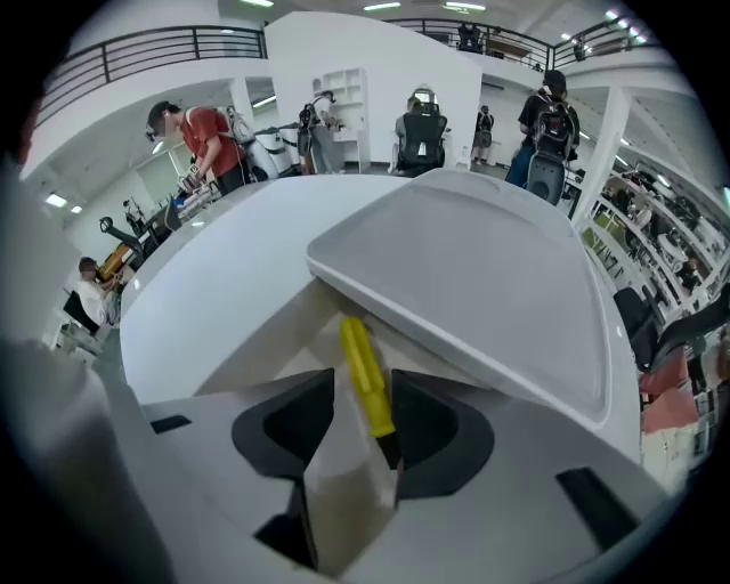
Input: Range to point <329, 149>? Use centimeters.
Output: 238.4 cm.
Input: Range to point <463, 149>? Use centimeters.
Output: 201.4 cm.
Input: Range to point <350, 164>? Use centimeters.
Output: 296.5 cm.
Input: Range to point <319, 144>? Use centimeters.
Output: 223.1 cm.
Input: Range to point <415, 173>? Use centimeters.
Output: 216.1 cm.
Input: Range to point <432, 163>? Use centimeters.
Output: 179.5 cm.
